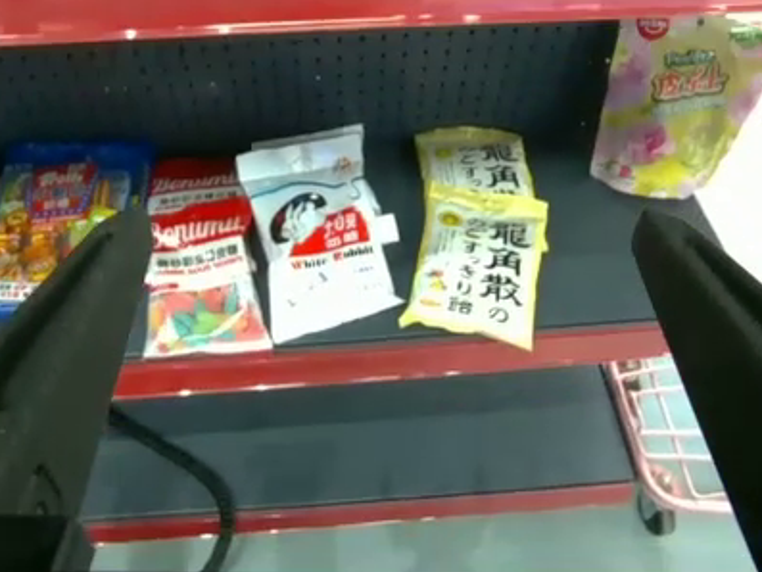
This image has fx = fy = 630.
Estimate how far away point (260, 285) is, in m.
0.668
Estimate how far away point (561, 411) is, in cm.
101.7
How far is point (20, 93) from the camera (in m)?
0.718
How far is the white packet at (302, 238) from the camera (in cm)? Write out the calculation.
Actual size ≈ 12.3 cm
Endpoints: (263, 248), (375, 221)
Size in pixels = sqrt((375 - 263)^2 + (248 - 221)^2) = 115 px
Depth = focal length * actual size / size in pixels = 630 * 12.3 / 115 = 67.4 cm
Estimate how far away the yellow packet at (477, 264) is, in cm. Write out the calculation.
Actual size ≈ 12.4 cm
Endpoints: (419, 254), (536, 275)
Size in pixels = sqrt((536 - 419)^2 + (275 - 254)^2) = 119 px
Depth = focal length * actual size / size in pixels = 630 * 12.4 / 119 = 65.6 cm
